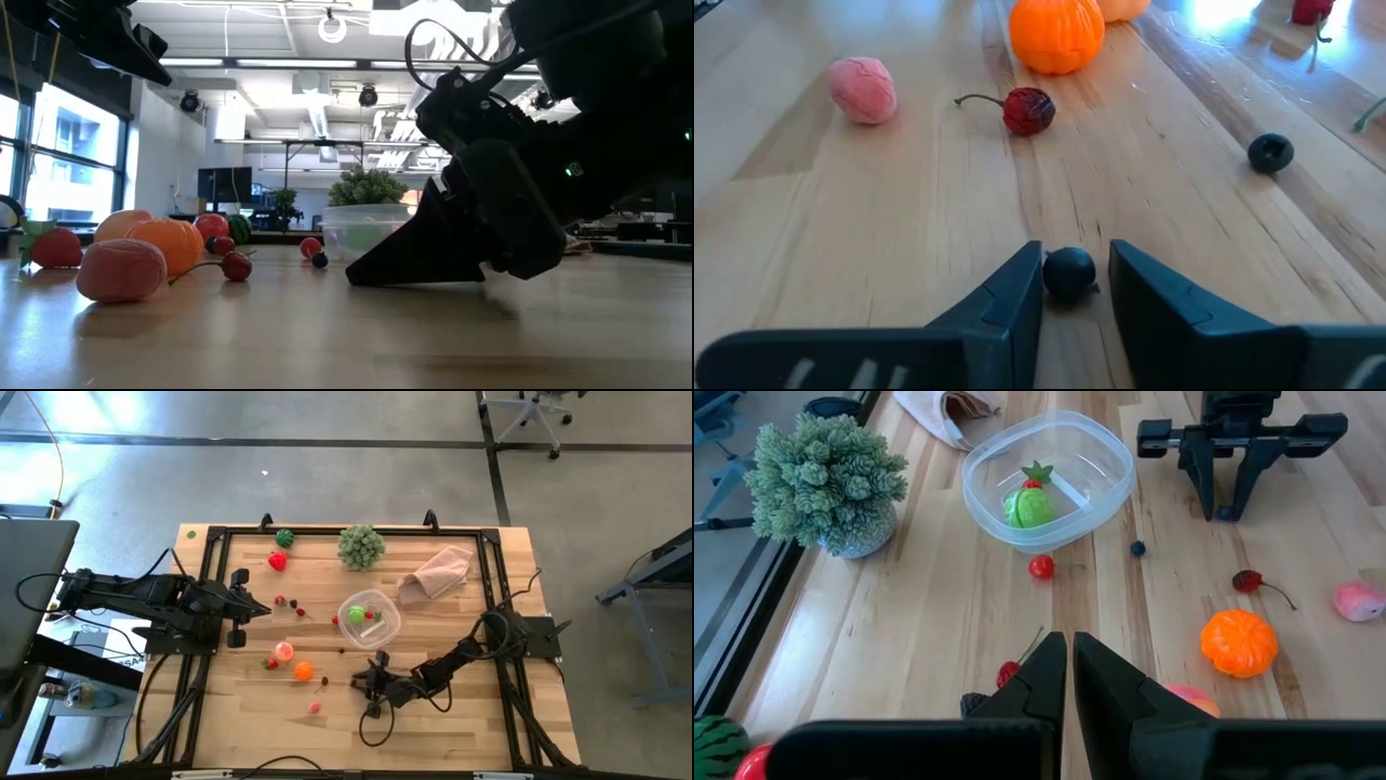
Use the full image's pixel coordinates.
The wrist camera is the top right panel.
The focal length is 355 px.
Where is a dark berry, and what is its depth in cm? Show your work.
Pixel: (1270, 153)
Edges: (1261, 135), (1279, 170)
Span in pixels = √((1279 − 1261)² + (170 − 135)²) = 39 px
Physical span ≈ 1.5 cm
Distance from the camera = focal length × physical span ÷ span in pixels = 355 × 1.5 ÷ 39 = 13.7 cm
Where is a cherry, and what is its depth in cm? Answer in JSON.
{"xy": [1026, 110], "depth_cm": 15.5}
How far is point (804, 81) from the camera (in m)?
0.21
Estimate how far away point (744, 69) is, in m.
0.22
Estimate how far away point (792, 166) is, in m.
0.15
